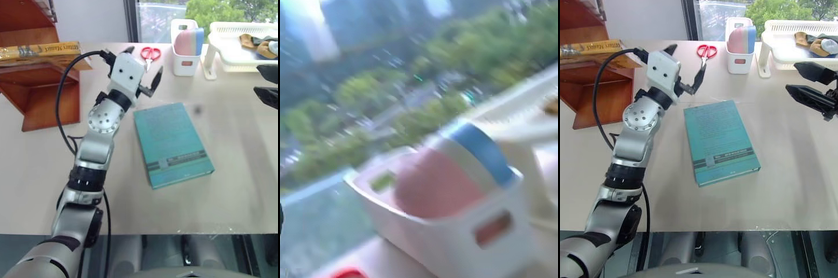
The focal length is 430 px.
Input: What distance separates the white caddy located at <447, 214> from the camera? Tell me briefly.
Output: Looks like 14.1 inches.
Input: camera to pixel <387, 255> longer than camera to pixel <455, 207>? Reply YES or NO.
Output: YES
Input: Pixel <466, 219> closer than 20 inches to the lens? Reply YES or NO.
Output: YES
